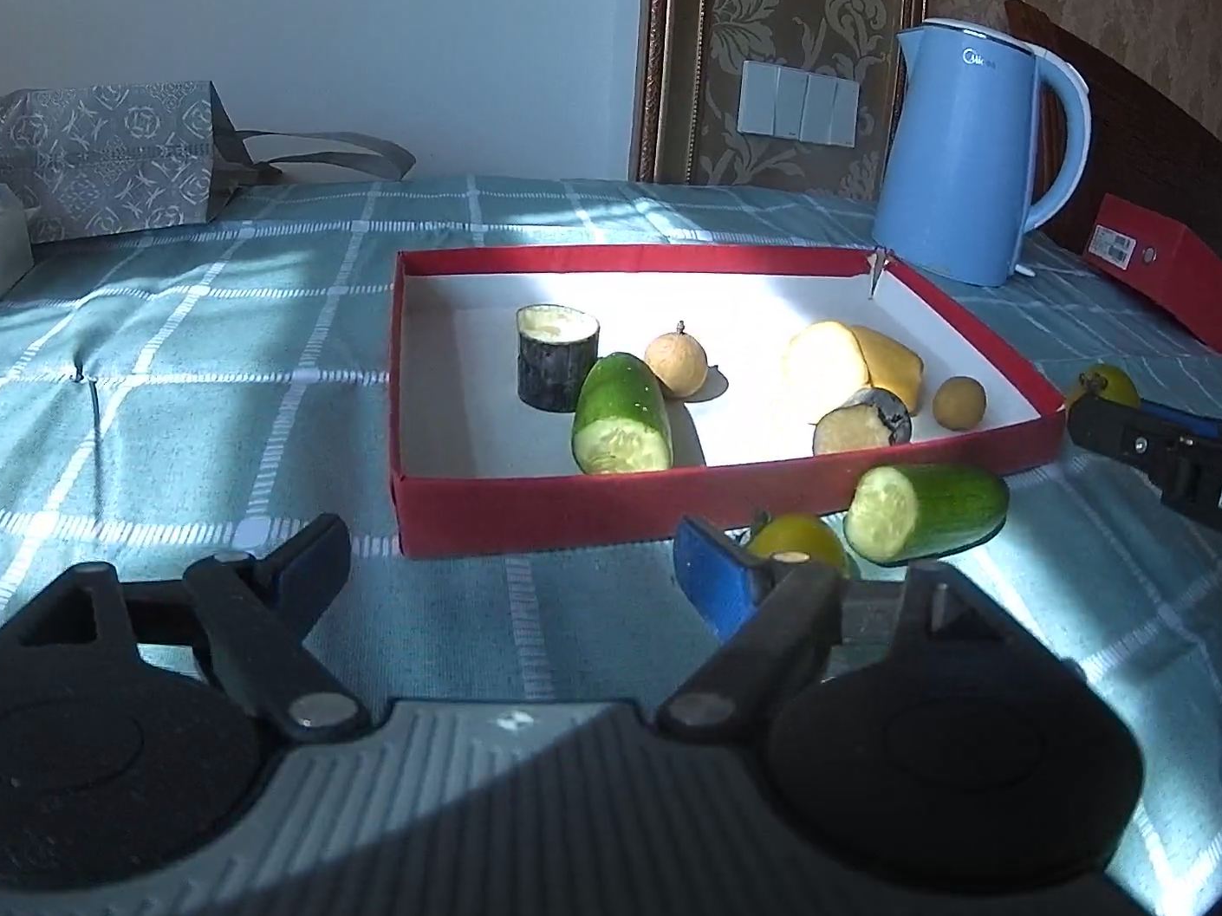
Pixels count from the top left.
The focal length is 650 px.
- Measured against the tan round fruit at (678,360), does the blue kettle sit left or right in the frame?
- right
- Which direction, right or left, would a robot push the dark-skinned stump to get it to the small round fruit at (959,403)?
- right
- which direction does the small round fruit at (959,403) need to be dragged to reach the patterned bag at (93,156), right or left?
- left
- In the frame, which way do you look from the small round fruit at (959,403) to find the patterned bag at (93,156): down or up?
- up
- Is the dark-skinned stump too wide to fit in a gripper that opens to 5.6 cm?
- no
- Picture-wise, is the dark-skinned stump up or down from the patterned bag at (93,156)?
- down
